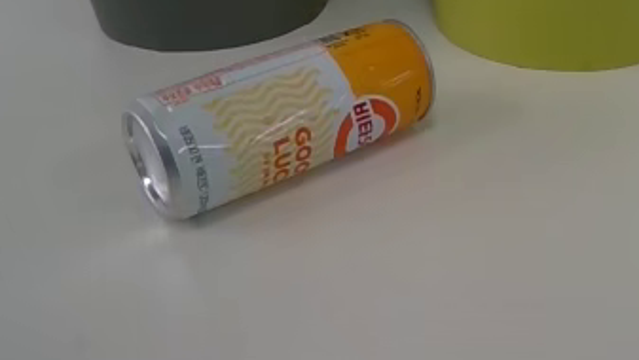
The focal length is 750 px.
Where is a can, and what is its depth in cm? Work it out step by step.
Position in the image: (283, 118)
Endpoints: (135, 169), (429, 62)
Apparent size = √((429 - 135)² + (169 - 62)²) = 313 px
Real size ≈ 14.0 cm
Depth = focal length · real size / apparent size = 750 · 14.0 / 313 = 33.5 cm
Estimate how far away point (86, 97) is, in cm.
41.2
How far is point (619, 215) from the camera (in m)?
0.311
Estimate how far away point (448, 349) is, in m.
0.251
